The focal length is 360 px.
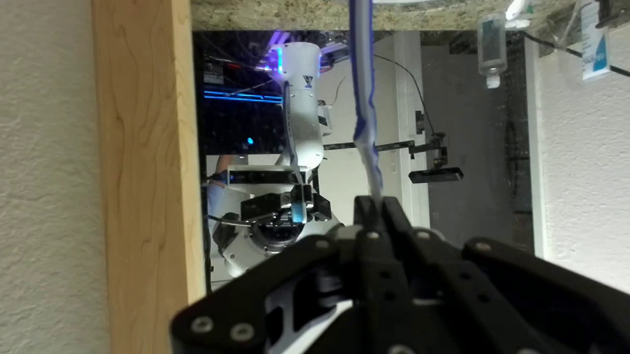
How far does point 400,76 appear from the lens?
217.3 centimetres

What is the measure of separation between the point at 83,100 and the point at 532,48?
44.38 inches

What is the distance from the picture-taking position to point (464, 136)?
2116 mm

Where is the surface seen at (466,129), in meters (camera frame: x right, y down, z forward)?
(0.885, -0.288, 2.110)

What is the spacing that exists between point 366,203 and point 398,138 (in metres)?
2.102

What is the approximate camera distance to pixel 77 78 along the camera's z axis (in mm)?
256

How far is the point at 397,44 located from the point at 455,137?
656mm

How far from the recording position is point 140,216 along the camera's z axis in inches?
10.20

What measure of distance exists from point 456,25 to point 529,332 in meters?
0.912

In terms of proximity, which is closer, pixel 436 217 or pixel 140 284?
pixel 140 284

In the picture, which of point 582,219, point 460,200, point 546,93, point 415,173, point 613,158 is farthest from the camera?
point 460,200

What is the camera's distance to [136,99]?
26.1cm

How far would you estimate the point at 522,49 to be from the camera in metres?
1.058

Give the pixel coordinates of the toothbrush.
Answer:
(363, 84)

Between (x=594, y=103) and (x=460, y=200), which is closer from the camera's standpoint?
(x=594, y=103)

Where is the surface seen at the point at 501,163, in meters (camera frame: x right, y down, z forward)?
(1.047, -0.086, 2.030)

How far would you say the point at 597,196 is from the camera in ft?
2.710

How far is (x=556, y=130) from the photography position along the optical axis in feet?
3.066
